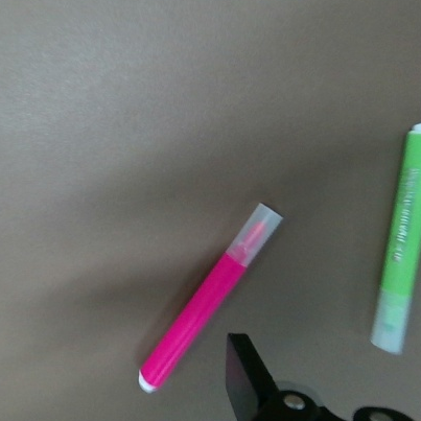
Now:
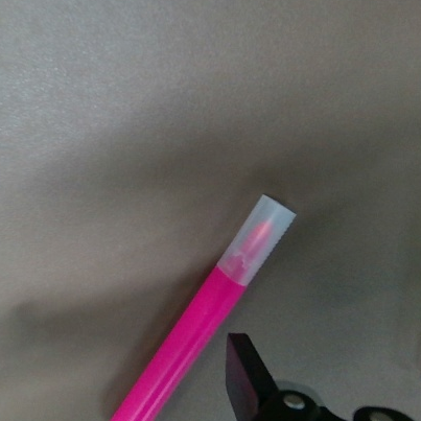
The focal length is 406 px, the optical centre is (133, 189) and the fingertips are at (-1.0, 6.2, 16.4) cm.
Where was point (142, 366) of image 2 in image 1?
[170, 322]
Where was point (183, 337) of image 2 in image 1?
[200, 302]
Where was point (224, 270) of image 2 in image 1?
[230, 255]
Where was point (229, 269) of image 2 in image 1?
[234, 254]
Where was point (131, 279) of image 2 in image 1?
[162, 260]
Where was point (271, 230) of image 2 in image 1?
[265, 228]
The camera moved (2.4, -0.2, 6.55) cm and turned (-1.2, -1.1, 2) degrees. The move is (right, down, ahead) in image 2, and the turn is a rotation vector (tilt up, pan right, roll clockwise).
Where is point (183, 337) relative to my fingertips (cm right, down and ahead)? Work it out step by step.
In image 1: (200, 302)
Lens distortion: small
With the camera's turn undone = (200, 302) rotated by (1.2, 1.1, -2) degrees = (211, 291)
Parallax in y = 291 - 337 = -46 px
Pixels from centre = 291 - 189 = 102 px
Depth = (focal length * move down - pixels from centre * move ahead) / parallax = (406 * (-0.2) - 102 * 6.55) / (-46) = (-81.2 - 668.1) / (-46) = -749.3 / (-46) = 16.3 cm
Right of the camera = (x - centre x) * depth / focal length = (183 - 133) * 16.3 / 406 = 2.0 cm
Down from the camera = (y - centre y) * depth / focal length = (337 - 189) * 16.3 / 406 = 5.9 cm
From the fingertips = (right, down, depth) - fingertips = (2.0, 5.9, 16.3) - (-1.0, 6.2, 16.4) = (3.0, -0.3, -0.1) cm
Between the fingers? maybe
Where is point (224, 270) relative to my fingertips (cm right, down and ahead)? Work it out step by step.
In image 1: (230, 255)
Lens distortion: small
With the camera's turn undone = (230, 255) rotated by (1.2, 1.1, -2) degrees = (240, 243)
Parallax in y = 243 - 270 = -27 px
Pixels from centre = 243 - 189 = 54 px
Depth = (focal length * move down - pixels from centre * move ahead) / parallax = (406 * (-0.2) - 54 * 6.55) / (-27) = (-81.2 - 353.7) / (-27) = -434.9 / (-27) = 16.1 cm
Right of the camera = (x - centre x) * depth / focal length = (224 - 133) * 16.1 / 406 = 3.6 cm
Down from the camera = (y - centre y) * depth / focal length = (270 - 189) * 16.1 / 406 = 3.2 cm
From the fingertips = (right, down, depth) - fingertips = (3.6, 3.2, 16.1) - (-1.0, 6.2, 16.4) = (4.6, -3.0, -0.3) cm
Between the fingers? no
